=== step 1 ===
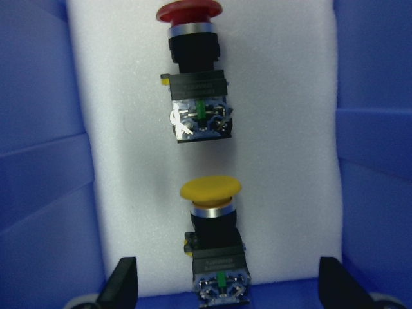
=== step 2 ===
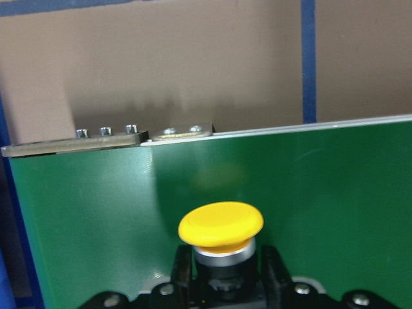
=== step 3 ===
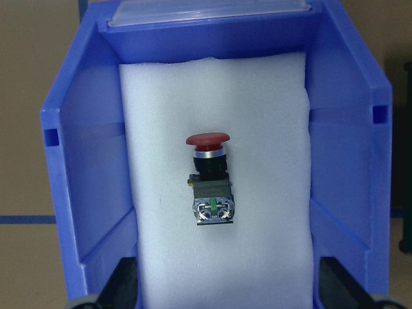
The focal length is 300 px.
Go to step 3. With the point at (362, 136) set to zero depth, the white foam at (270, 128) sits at 9 centimeters.
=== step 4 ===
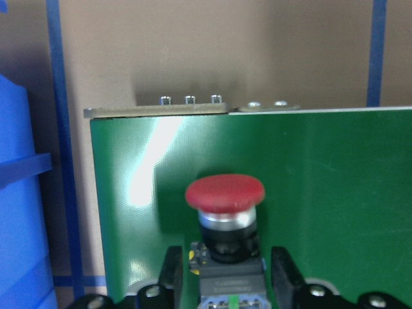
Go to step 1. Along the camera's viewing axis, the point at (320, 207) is 21 centimeters out.
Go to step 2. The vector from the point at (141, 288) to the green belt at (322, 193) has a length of 12 centimeters.
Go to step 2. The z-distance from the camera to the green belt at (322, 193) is 17 centimeters.
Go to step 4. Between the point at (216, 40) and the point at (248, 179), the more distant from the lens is the point at (216, 40).
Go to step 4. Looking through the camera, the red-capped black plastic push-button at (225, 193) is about 14 centimeters away.
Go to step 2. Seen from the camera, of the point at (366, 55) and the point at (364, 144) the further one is the point at (366, 55).
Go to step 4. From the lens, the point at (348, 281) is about 18 centimeters away.
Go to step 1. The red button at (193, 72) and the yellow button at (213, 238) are 10 centimeters apart.
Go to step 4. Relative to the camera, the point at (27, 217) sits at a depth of 22 centimeters.
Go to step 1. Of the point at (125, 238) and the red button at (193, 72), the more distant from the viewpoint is the point at (125, 238).
